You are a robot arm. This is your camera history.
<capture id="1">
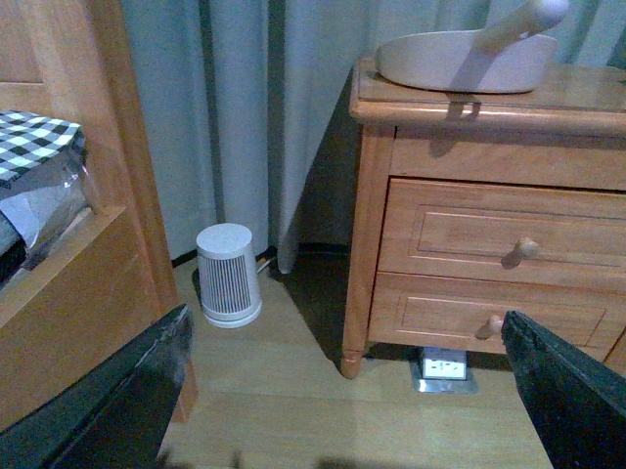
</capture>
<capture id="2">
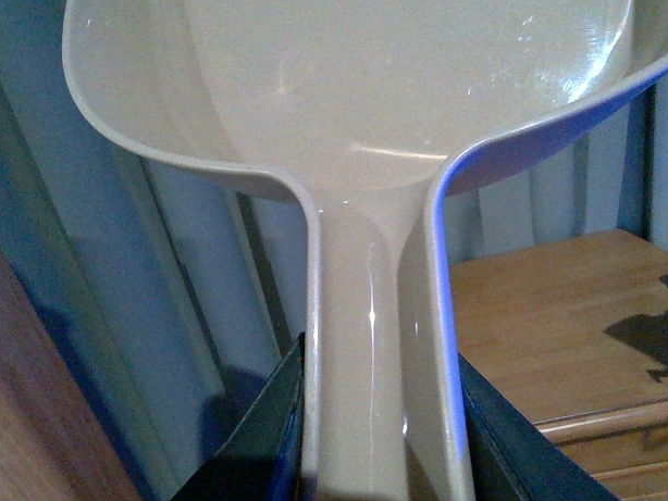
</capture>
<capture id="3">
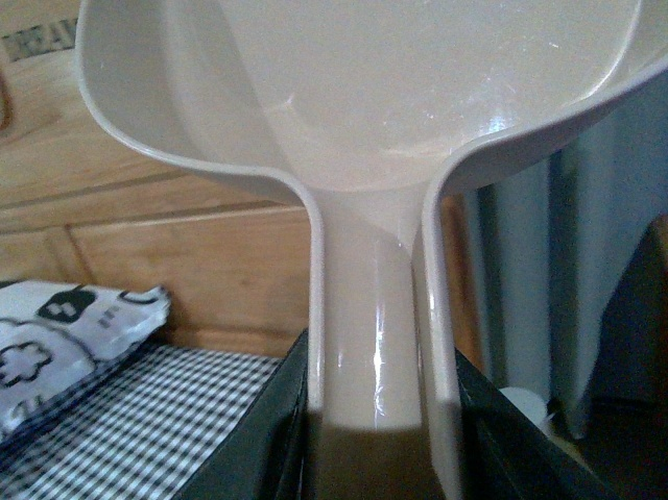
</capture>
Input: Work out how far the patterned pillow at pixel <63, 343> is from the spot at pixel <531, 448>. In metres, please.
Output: approximately 0.740 m
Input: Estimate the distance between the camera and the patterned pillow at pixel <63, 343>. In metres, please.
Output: approximately 0.643 m
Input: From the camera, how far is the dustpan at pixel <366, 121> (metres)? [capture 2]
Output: approximately 0.173 m
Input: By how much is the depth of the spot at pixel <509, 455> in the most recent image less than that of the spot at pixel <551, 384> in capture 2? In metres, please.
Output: 0.418 m
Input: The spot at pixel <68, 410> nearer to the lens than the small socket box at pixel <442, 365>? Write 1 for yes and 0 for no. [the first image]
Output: 1
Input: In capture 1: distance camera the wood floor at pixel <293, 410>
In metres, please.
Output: approximately 0.657 m
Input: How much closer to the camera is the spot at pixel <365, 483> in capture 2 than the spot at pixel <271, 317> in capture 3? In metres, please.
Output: 0.636 m
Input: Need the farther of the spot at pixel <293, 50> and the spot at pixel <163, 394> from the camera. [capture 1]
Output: the spot at pixel <293, 50>
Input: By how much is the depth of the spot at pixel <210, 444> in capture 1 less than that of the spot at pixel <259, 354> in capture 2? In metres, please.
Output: 0.165 m
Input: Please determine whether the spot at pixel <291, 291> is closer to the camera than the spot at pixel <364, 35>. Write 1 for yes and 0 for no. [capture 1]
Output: 0
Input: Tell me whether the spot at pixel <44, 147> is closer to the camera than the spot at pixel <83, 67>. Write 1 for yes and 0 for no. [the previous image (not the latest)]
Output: 0
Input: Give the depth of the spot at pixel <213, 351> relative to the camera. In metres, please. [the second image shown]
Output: approximately 0.789 m
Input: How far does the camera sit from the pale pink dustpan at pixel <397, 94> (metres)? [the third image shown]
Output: approximately 0.171 m
